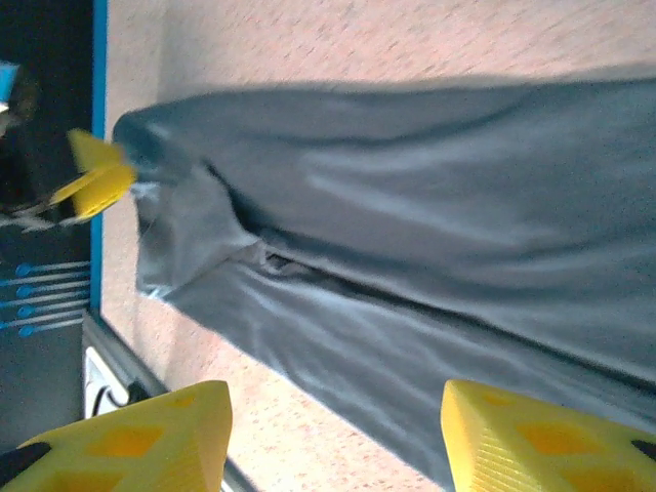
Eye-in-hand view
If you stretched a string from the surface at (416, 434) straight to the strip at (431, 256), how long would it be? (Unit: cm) It's about 12.1 centimeters.
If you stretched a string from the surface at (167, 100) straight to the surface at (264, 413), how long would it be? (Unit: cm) It's about 34.9 centimeters.
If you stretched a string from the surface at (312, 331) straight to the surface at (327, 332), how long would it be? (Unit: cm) It's about 1.7 centimeters.
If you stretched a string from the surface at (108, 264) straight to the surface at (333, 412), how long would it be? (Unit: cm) It's about 46.7 centimeters.
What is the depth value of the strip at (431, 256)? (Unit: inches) About 9.7 inches.
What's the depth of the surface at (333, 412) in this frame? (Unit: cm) Estimated at 31.7 centimeters.
